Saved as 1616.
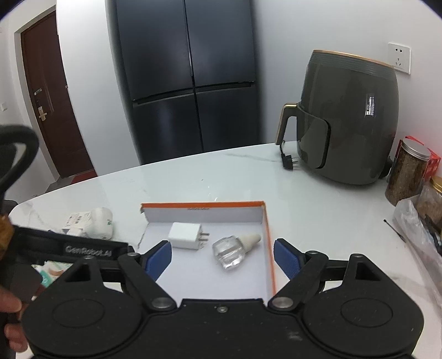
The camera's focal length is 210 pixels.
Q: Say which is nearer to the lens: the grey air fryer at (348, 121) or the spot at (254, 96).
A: The grey air fryer at (348, 121)
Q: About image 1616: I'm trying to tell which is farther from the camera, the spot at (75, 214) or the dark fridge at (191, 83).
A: The dark fridge at (191, 83)
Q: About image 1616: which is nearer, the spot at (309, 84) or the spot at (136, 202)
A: The spot at (309, 84)
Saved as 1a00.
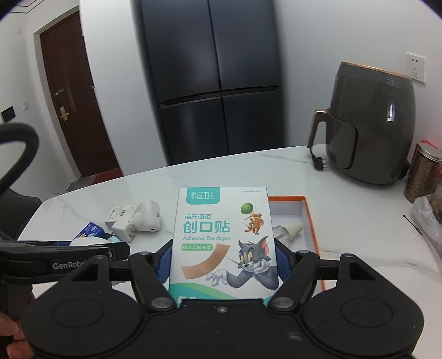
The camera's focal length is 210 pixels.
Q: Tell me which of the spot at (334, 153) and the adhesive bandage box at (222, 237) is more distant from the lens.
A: The spot at (334, 153)
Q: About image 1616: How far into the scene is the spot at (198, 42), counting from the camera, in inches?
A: 37.8in
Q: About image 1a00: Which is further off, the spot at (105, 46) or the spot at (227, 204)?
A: The spot at (105, 46)
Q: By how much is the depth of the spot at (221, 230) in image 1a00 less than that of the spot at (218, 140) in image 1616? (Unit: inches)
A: 48.9in
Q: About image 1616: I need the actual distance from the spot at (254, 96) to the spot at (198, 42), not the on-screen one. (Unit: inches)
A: 19.8in
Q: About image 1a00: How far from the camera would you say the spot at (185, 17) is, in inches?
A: 34.2in
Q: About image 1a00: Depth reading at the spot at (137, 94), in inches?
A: 42.3in
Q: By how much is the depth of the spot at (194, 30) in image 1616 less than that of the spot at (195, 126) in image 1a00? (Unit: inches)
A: 14.8in
